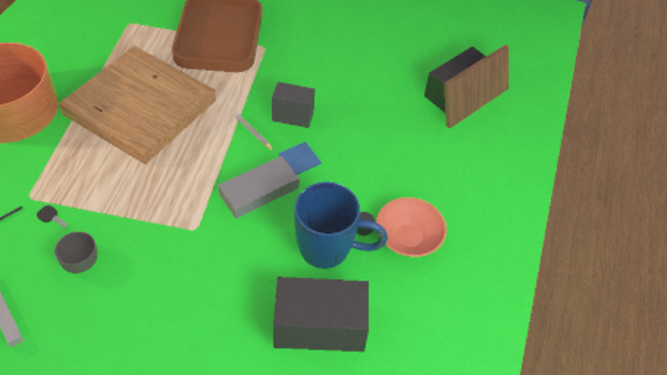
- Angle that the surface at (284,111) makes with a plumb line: 0 degrees
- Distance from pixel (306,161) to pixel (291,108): 8 centimeters
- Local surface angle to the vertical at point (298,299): 90 degrees
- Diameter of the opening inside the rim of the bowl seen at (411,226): 9 centimeters
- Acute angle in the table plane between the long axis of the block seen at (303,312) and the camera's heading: 87 degrees
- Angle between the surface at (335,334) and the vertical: 2 degrees
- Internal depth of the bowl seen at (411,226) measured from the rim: 2 centimeters
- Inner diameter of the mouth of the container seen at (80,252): 5 centimeters
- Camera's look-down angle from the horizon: 53 degrees
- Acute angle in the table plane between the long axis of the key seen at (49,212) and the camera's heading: 60 degrees
